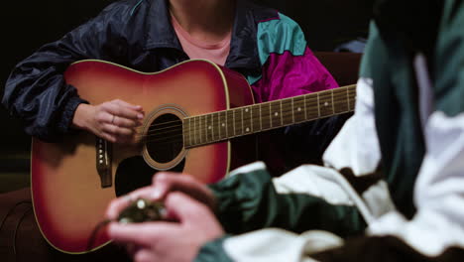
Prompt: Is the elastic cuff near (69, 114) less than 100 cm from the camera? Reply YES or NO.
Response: NO

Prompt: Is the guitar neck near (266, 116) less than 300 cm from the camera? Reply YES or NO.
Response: YES

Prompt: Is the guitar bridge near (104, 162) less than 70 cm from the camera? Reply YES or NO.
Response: NO

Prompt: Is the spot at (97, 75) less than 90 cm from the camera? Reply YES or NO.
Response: NO

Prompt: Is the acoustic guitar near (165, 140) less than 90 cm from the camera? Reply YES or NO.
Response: NO

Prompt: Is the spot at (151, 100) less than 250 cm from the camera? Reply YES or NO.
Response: YES

